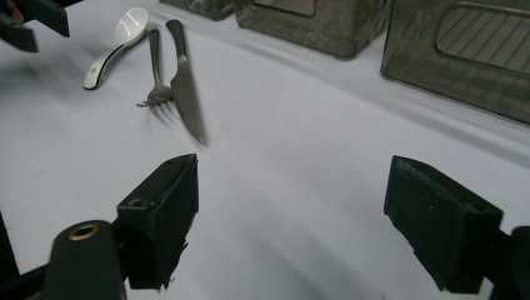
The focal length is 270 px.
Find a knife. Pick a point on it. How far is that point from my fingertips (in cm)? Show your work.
Where the fingertips would meet: pixel (286, 171), depth ≈ 11.2 cm
Knife: pixel (183, 84), depth ≈ 24.5 cm
Forward = object depth − fingertip depth = 24.5 − 11.2 = 13.3 cm
Right of the fingertips ≈ -8.2 cm
Down from the fingertips ≈ -6.9 cm
Total distance = √(forward² + right² + down²) = √(13.3² + (-8.2)² + (-6.9)²) = 17.1 cm
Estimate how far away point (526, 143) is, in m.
0.15
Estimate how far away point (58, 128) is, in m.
0.24
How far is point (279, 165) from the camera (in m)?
0.17
